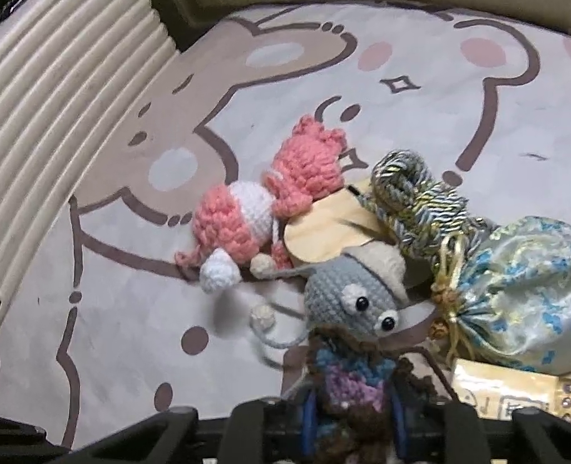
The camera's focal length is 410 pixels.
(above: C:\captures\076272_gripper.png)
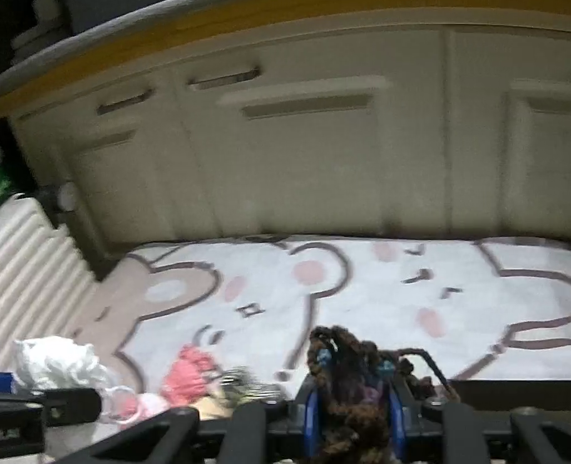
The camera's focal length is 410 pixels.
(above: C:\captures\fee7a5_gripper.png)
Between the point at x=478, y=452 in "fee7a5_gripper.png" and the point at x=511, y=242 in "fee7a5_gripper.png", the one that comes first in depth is the point at x=478, y=452 in "fee7a5_gripper.png".
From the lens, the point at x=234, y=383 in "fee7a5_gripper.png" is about 0.350 m away.
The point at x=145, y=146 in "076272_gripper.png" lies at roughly 0.418 m from the camera.
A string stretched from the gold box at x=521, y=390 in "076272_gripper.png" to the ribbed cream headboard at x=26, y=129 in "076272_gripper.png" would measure 0.489 m.
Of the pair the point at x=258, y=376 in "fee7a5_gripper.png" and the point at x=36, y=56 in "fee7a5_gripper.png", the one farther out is the point at x=36, y=56 in "fee7a5_gripper.png".
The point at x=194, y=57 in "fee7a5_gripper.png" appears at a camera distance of 0.496 m.
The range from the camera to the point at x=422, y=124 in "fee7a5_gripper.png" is 0.471 m.
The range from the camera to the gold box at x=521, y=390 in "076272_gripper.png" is 0.167 m.
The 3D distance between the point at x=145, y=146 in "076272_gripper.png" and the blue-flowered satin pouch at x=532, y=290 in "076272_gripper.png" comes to 0.380 m.
